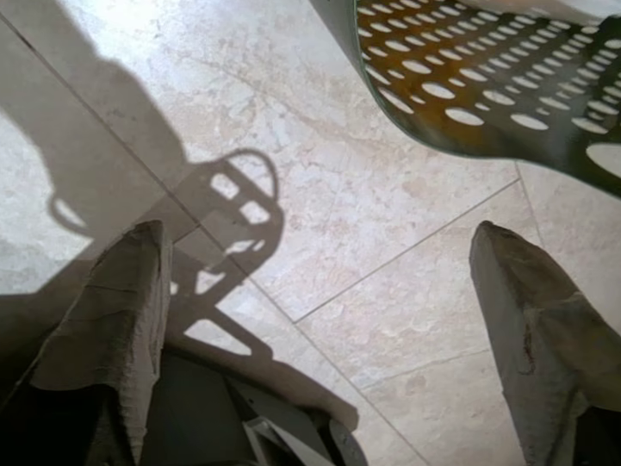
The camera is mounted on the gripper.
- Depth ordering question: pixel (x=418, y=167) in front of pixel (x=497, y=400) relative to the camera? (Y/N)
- Y
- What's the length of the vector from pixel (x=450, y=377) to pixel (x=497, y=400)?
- 16.3 centimetres
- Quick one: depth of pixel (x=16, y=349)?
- 65.6 centimetres
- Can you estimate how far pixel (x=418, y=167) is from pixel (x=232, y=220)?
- 23.5 centimetres
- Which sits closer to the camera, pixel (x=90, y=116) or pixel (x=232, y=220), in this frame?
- pixel (x=90, y=116)
